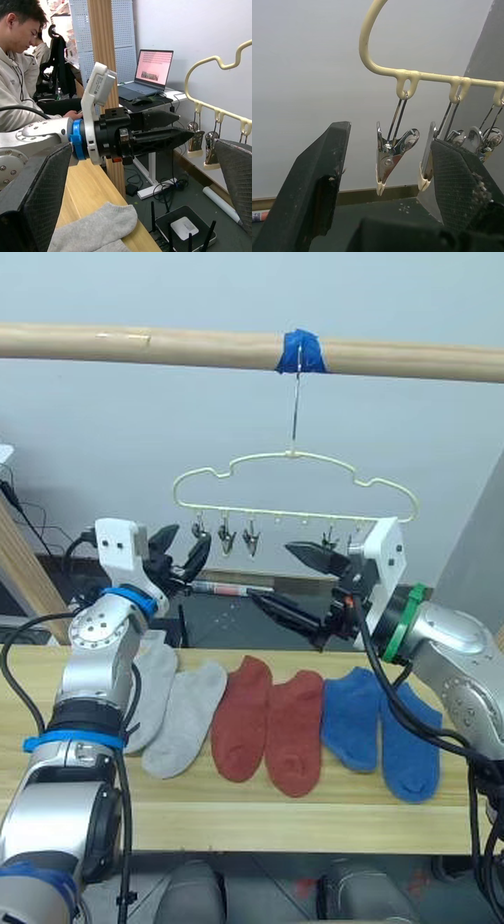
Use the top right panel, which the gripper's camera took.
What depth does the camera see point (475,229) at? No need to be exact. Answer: 64 millimetres
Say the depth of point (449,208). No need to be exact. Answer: 78 millimetres
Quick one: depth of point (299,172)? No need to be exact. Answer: 68 millimetres
